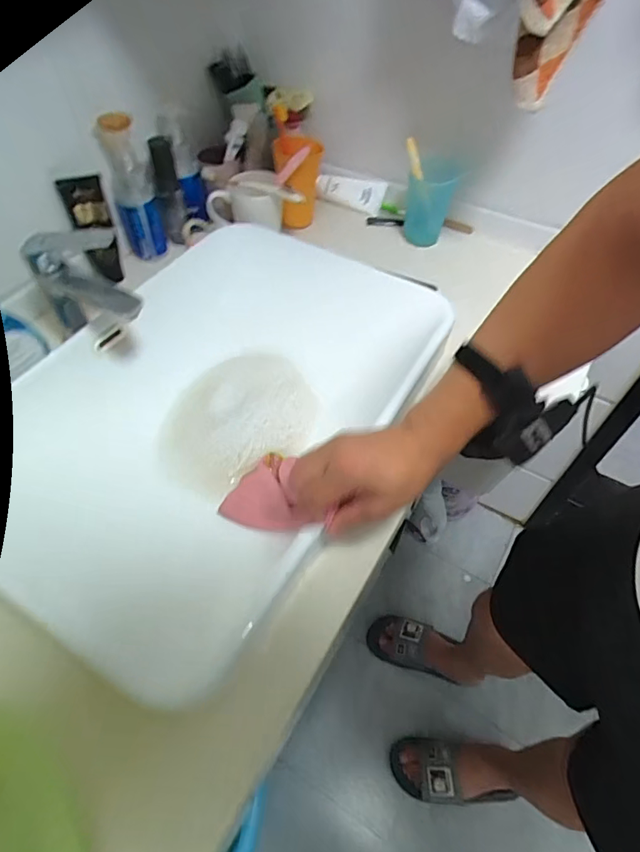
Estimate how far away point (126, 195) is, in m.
0.689
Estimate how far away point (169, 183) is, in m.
0.733
